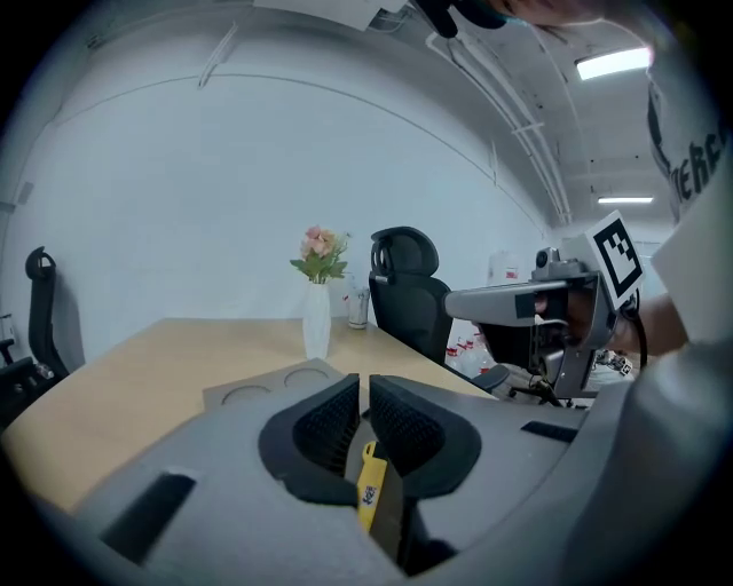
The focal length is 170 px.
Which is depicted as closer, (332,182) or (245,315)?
(245,315)

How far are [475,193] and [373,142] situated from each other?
1.065 metres

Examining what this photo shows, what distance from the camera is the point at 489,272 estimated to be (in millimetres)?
1483

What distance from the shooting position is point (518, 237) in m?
1.820

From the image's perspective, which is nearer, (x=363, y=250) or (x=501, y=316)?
(x=501, y=316)

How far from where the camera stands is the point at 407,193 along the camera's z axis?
99.8 cm

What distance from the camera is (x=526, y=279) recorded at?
2.104 meters

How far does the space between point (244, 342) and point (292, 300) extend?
1.114 ft

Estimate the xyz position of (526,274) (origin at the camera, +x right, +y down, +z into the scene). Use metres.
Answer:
(2.465, -0.240, 2.079)

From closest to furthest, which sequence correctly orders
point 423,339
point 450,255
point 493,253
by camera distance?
point 423,339 < point 450,255 < point 493,253

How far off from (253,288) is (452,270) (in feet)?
4.328

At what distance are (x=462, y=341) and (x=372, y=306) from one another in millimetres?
803

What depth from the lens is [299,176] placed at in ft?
2.413

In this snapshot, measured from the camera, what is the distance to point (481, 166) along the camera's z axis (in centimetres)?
133.6

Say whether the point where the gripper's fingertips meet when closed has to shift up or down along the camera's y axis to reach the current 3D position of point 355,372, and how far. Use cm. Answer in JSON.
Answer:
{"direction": "down", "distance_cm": 15.3}

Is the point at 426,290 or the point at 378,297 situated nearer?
the point at 426,290

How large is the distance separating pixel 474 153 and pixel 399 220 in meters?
1.310

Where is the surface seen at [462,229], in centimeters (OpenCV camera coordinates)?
(78.8, -49.1, 125.8)

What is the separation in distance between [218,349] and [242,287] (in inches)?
14.35

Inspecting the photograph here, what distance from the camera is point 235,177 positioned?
60.7 cm

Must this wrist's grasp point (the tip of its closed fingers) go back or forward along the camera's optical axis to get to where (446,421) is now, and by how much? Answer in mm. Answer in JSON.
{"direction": "back", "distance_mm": 58}

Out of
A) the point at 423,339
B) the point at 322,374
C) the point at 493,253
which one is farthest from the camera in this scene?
the point at 493,253

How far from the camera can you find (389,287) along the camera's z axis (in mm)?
638

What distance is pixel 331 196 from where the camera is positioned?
0.816 metres

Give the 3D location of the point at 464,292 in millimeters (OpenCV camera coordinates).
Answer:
(85, 2, 136)

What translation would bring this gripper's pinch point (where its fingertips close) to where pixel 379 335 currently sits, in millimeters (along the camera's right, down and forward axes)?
(49, 131, 561)

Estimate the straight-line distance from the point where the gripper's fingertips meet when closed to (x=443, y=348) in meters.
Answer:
0.428
